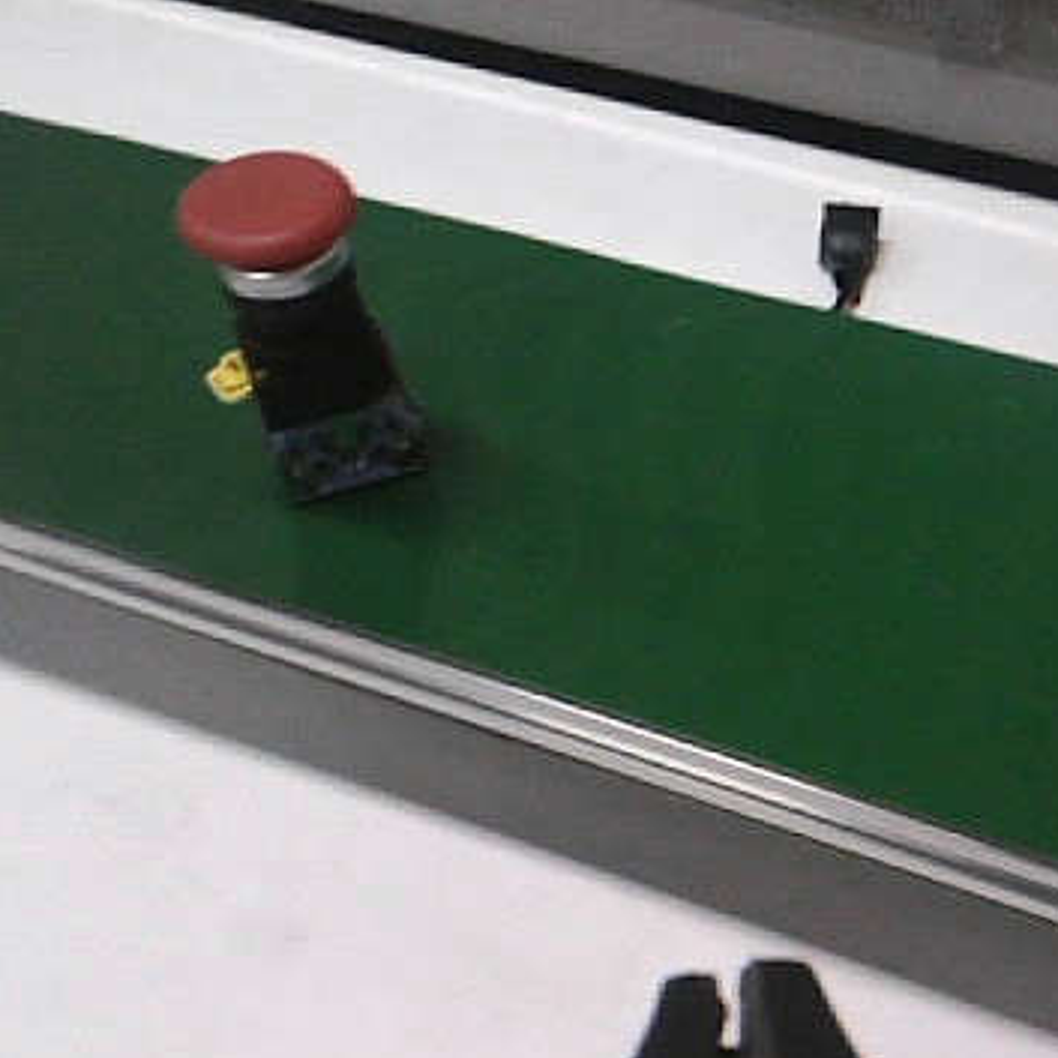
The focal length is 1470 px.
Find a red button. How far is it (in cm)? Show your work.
Pixel: (265, 208)
Edge pixels: (178, 212), (355, 212)
Size in the image = 355 - 178 = 177 px
Actual size ≈ 3.5 cm
Depth = focal length * actual size / size in the image = 1470 * 3.5 / 177 = 29.1 cm
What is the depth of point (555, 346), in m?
0.395
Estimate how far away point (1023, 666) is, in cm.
32.5
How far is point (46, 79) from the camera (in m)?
0.616
